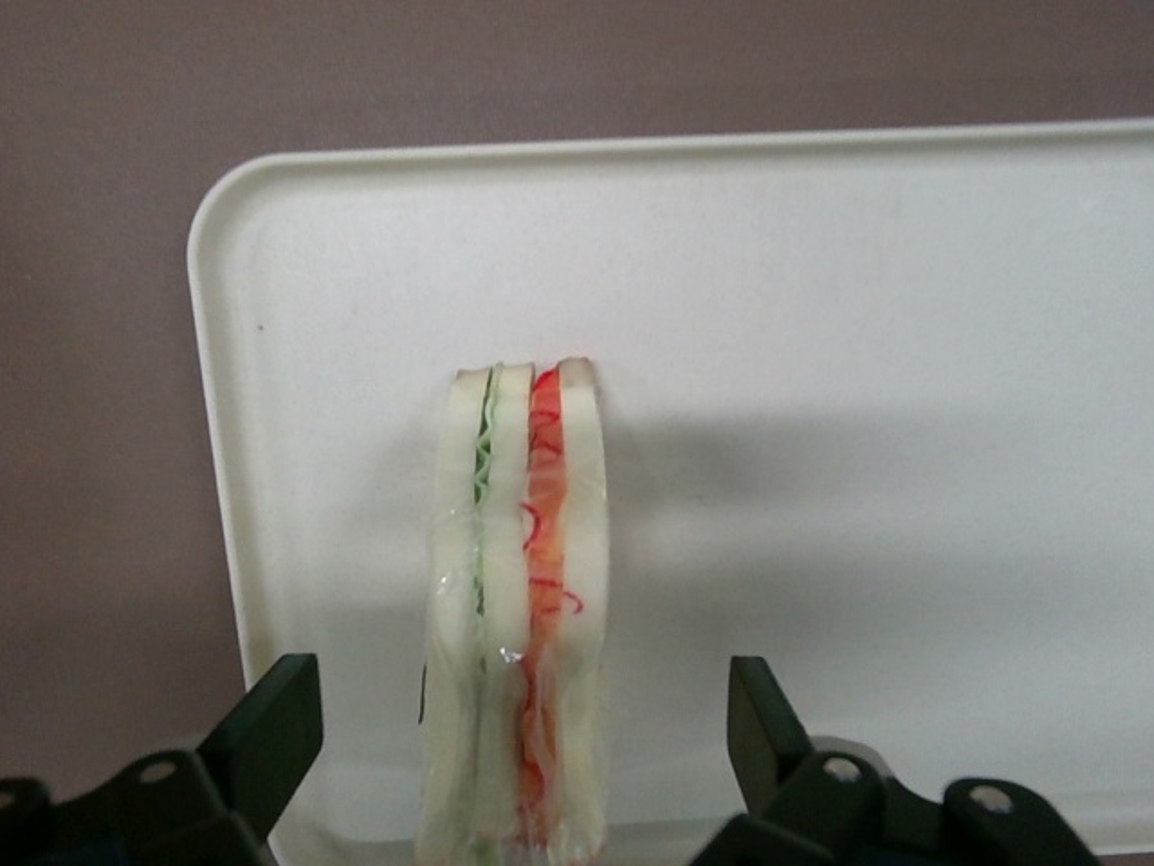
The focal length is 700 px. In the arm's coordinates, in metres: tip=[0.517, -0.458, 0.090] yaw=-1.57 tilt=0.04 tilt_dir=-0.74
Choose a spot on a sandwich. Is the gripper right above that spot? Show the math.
Sandwich: at (522, 612)
Going straight down, the gripper lands at: (530, 658)
Gap right in the picture ≈ -0.002 m
Gap up in the picture ≈ 0.010 m
Picture right, in the arm's axes = (cos(yaw), sin(yaw)) = (cos(-1.57), sin(-1.57)) = (0.001, -1.000)
Picture up, in the arm's axes = (-sin(yaw), cos(yaw)) = (1.000, 0.001)
Move = gap right × picture right + gap up × picture up = -0.002 × (0.001, -1.000) + 0.010 × (1.000, 0.001) = (0.010, 0.002) m
Target = tip + move = (0.517, -0.458) + (0.010, 0.002) = (0.527, -0.456) m
Distance to move = √(0.010² + 0.002²) = 0.010 m
Lined up (within 0.02 m)? 0.010 < 0.02, so yes
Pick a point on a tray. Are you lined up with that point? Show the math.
Tray: at (868, 363)
Going straight down, the gripper lands at: (530, 658)
Gap right in the picture ≈ 0.115 m
Gap up in the picture ≈ 0.067 m
Picture right, in the arm's axes = (cos(yaw), sin(yaw)) = (cos(-1.57), sin(-1.57)) = (0.001, -1.000)
Picture up, in the arm's axes = (-sin(yaw), cos(yaw)) = (1.000, 0.001)
Move = gap right × picture right + gap up × picture up = 0.115 × (0.001, -1.000) + 0.067 × (1.000, 0.001) = (0.067, -0.115) m
Target = tip + move = (0.517, -0.458) + (0.067, -0.115) = (0.584, -0.573) m
Distance to move = √(0.067² + (-0.115)²) = 0.133 m
Lined up (within 0.02 m)? 0.133 ≥ 0.02, so no
